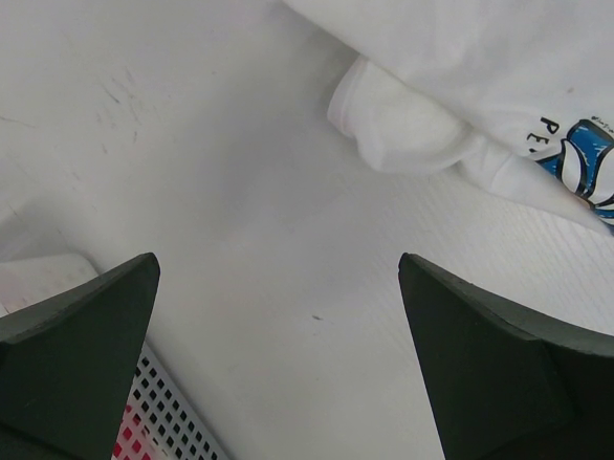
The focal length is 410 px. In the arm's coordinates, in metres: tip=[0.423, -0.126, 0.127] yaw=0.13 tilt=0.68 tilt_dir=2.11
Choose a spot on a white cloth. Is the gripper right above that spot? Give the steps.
White cloth: pixel (503, 38)
Going straight down, the gripper lands at: (334, 195)
Gap right in the picture ≈ 0.075 m
Gap up in the picture ≈ 0.082 m
Picture right, in the arm's axes = (cos(yaw), sin(yaw)) = (cos(0.13), sin(0.13)) = (0.992, 0.130)
Picture up, in the arm's axes = (-sin(yaw), cos(yaw)) = (-0.130, 0.992)
Move = gap right × picture right + gap up × picture up = 0.075 × (0.992, 0.130) + 0.082 × (-0.130, 0.992) = (0.064, 0.091) m
Target = tip + move = (0.423, -0.126) + (0.064, 0.091) = (0.487, -0.035) m
Length of the move = √(0.064² + 0.091²) = 0.111 m
Lined up (within 0.02 m)? 0.111 ≥ 0.02, so no
